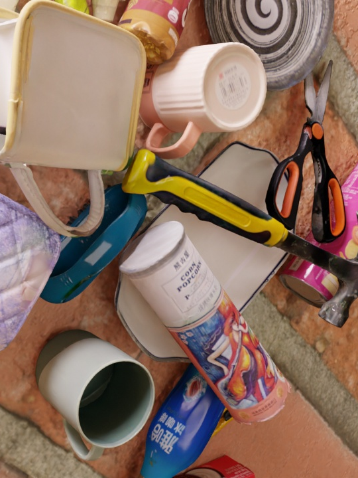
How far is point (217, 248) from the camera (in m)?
0.645
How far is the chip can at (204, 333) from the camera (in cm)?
59.6
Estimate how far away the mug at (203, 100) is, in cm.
58.5
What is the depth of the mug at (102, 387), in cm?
58.8
